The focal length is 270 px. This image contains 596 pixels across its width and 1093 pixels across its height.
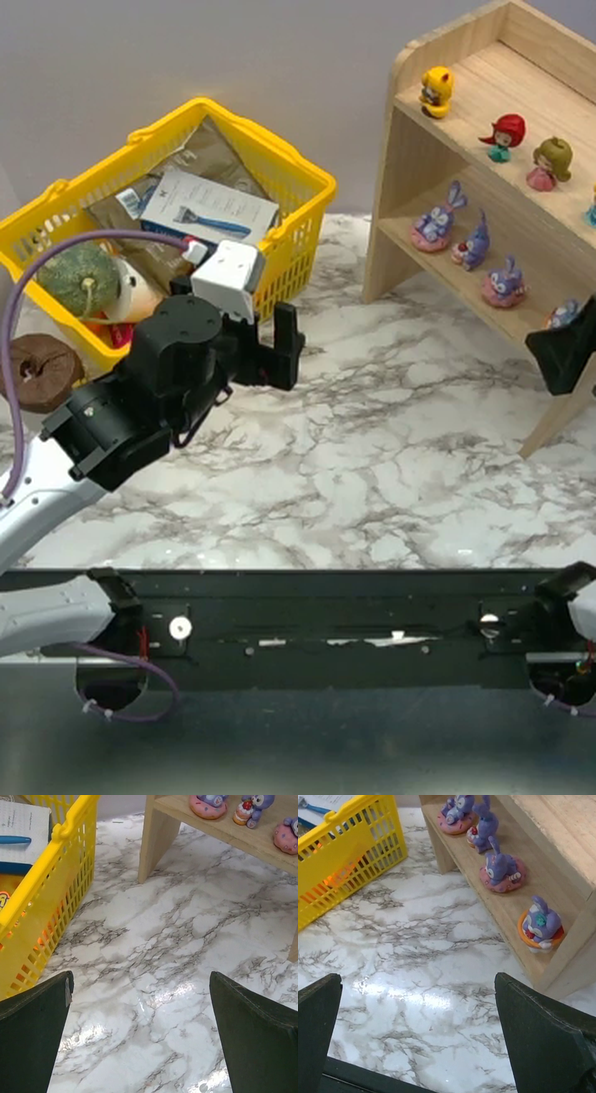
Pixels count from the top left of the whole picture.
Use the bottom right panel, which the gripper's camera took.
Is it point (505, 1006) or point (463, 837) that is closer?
point (505, 1006)

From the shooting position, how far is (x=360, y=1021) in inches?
22.59

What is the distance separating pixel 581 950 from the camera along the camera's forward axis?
0.641ft

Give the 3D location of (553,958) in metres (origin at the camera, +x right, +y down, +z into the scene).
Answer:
(0.094, 0.012, 0.242)

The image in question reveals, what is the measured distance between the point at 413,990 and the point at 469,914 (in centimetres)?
21.7

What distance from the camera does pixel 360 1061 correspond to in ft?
1.779

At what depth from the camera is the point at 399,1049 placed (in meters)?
0.540

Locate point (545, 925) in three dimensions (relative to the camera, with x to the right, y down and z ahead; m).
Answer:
(0.103, -0.019, 0.285)

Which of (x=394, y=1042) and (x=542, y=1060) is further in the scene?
(x=394, y=1042)

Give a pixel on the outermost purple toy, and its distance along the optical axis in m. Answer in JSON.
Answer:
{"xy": [541, 924], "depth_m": 0.285}

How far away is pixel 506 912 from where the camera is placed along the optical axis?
378mm

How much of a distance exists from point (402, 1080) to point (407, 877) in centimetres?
47.8

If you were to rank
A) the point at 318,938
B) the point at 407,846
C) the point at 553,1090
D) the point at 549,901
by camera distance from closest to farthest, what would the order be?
the point at 553,1090
the point at 549,901
the point at 318,938
the point at 407,846

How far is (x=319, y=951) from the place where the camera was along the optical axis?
0.656 meters

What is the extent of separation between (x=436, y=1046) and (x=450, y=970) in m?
0.158

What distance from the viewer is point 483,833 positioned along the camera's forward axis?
0.386 m

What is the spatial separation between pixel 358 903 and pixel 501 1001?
62.8 cm

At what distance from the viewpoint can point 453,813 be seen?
42.6cm
